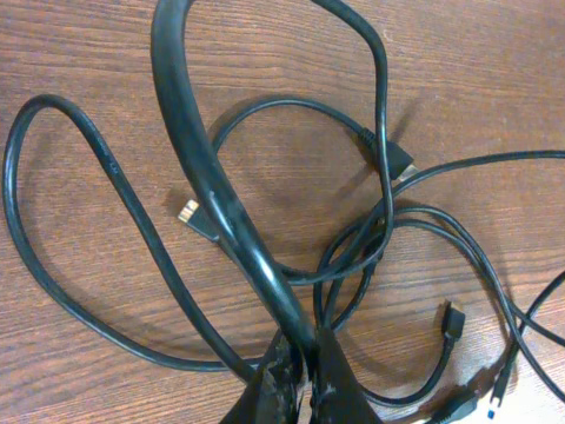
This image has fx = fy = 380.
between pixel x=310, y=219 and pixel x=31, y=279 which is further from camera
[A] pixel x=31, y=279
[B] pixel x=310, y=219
[B] pixel x=310, y=219
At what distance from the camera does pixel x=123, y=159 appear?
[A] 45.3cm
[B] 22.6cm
[B] 22.6cm
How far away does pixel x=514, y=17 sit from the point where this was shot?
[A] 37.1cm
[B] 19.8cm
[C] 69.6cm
[A] 37.1cm
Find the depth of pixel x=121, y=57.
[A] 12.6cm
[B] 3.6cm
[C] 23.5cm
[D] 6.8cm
[C] 23.5cm
